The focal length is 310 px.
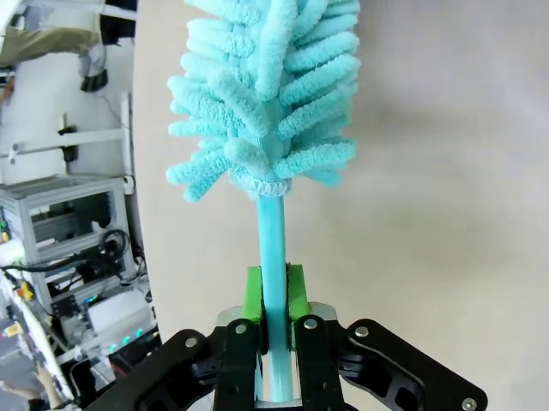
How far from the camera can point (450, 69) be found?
157mm

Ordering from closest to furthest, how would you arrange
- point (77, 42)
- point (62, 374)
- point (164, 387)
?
point (164, 387) < point (62, 374) < point (77, 42)

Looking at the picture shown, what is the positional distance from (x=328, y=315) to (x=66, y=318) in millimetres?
1866

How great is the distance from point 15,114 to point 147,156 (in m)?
4.297

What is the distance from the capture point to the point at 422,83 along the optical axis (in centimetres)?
16.8

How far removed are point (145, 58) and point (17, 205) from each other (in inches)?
51.92

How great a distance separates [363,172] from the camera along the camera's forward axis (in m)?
0.202

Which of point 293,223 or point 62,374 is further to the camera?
point 62,374

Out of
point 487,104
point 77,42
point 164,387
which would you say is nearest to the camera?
point 164,387

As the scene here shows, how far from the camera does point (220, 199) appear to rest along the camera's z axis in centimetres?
26.5

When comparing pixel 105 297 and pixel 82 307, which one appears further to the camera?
pixel 105 297

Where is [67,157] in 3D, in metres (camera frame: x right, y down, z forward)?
(-1.631, -0.408, 2.024)

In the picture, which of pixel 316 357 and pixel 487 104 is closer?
pixel 316 357

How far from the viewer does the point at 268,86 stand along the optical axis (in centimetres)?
10.0

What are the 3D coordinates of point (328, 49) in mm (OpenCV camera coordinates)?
(19, -59, 102)

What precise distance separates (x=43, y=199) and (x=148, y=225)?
1.319 metres

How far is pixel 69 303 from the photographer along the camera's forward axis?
4.394 feet

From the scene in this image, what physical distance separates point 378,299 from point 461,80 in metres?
0.162

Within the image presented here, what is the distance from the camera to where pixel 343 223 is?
0.217 m

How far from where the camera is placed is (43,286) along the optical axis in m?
1.188

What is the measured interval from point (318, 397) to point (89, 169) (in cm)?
235.2

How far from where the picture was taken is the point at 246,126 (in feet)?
0.337

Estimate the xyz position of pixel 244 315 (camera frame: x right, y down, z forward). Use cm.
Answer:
(-1.3, 4.2, 11.9)
